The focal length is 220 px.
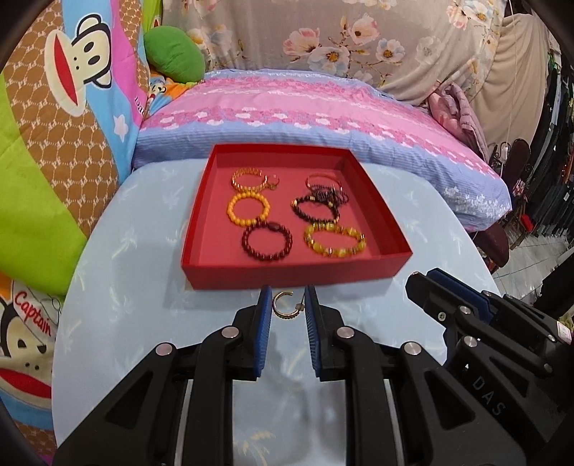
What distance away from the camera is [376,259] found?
0.688ft

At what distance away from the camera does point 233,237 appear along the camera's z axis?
27.2cm

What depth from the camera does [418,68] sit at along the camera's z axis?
0.788 m

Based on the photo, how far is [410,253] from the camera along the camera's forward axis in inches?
8.47

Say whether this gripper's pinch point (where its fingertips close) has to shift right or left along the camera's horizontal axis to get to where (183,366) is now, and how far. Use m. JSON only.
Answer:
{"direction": "left", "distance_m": 0.038}

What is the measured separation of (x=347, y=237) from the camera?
0.953 ft

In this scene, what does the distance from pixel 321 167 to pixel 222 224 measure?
21.5 centimetres

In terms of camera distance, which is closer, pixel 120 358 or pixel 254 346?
pixel 254 346

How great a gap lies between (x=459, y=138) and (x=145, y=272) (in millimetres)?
1269

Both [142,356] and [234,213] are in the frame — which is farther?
[234,213]

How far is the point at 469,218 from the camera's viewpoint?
51.9cm

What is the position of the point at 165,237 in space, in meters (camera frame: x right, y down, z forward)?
(-0.160, 0.006, 0.259)

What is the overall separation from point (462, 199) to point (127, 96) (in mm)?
913

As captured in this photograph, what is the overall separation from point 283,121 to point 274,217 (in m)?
0.286

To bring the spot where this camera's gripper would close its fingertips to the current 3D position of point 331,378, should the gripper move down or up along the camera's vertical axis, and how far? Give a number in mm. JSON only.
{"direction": "down", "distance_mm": 18}

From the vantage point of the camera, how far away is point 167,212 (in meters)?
0.290

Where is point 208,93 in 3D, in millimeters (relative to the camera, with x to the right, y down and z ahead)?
(-266, -470, 600)

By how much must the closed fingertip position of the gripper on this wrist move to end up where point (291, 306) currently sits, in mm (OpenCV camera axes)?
(5, 41, 89)

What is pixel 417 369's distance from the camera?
0.053 meters

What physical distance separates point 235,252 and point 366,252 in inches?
6.56

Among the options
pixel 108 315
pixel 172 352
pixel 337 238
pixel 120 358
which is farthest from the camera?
pixel 337 238

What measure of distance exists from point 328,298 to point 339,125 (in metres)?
0.439

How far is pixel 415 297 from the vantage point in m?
0.118

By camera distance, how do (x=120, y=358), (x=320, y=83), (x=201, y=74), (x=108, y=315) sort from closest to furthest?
(x=120, y=358) → (x=108, y=315) → (x=201, y=74) → (x=320, y=83)

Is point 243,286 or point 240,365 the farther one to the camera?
point 243,286

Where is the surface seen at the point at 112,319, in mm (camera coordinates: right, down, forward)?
(-195, 97, 174)

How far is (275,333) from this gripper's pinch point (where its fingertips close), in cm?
9.4
